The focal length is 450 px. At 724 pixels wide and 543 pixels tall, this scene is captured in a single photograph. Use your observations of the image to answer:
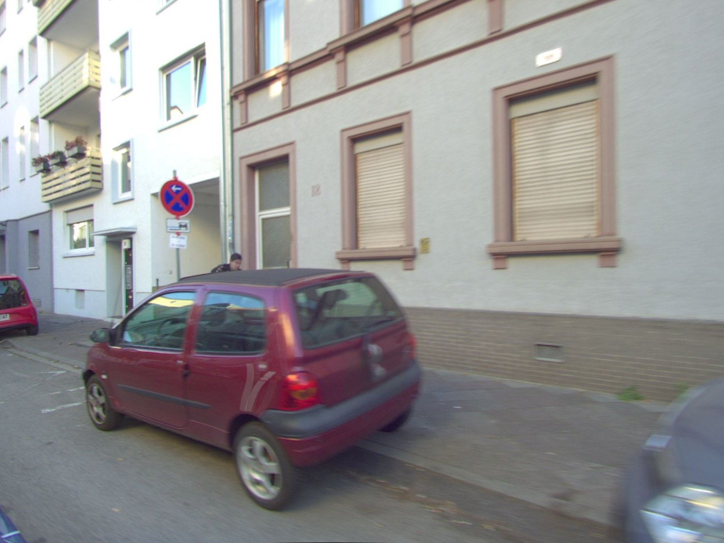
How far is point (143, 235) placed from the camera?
11048mm

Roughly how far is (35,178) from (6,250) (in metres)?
3.51

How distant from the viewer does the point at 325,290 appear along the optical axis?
3.10 m

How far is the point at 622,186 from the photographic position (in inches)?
191

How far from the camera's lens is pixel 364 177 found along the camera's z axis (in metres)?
7.06

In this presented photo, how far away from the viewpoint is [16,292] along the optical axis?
980 cm

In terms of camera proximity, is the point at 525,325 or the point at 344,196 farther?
the point at 344,196

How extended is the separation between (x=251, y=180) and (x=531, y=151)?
17.0 feet

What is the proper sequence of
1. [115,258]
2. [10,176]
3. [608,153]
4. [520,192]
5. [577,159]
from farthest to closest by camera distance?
[10,176] → [115,258] → [520,192] → [577,159] → [608,153]

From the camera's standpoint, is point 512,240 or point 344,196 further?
point 344,196

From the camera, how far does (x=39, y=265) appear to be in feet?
53.5

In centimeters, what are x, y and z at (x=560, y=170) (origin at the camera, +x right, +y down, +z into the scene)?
(232, -115, 545)

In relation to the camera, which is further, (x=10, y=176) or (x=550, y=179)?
(x=10, y=176)

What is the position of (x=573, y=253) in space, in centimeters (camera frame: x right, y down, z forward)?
(234, -20, 516)

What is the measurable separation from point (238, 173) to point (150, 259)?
3.87 m

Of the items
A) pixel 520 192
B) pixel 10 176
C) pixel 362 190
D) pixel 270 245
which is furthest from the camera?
pixel 10 176

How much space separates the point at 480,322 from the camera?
5698mm

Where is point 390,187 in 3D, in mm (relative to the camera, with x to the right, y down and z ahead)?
(419, -1225, 6785)

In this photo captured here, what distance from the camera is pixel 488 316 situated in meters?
5.62

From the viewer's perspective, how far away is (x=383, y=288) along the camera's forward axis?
3530mm

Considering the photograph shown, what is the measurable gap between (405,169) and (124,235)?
28.0ft

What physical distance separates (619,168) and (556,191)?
679 mm

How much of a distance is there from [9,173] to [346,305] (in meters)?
20.6
